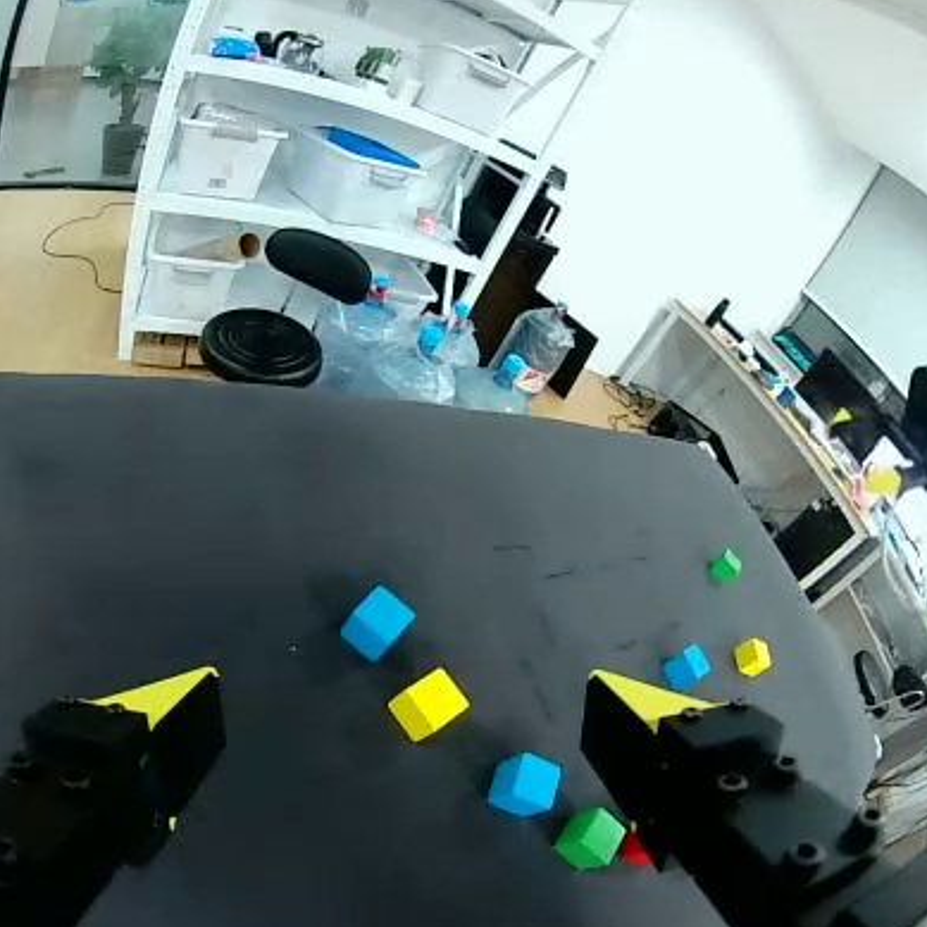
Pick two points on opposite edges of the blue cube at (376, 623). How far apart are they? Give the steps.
Actual span ≈ 4.1 cm
Opposite edges: (355, 649), (399, 598)
Span in the image = √((399 - 355)² + (649 - 598)²) = 67 px
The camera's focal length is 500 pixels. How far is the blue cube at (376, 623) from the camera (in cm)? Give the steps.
Distance = focal length × actual span / span in the image = 500 × 4.1 / 67 = 30.6 cm
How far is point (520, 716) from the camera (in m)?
0.317
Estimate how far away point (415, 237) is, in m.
1.461
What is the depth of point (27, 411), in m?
0.303
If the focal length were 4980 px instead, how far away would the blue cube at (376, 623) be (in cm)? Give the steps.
Distance = focal length × actual span / span in the image = 4980 × 4.1 / 67 = 304.7 cm
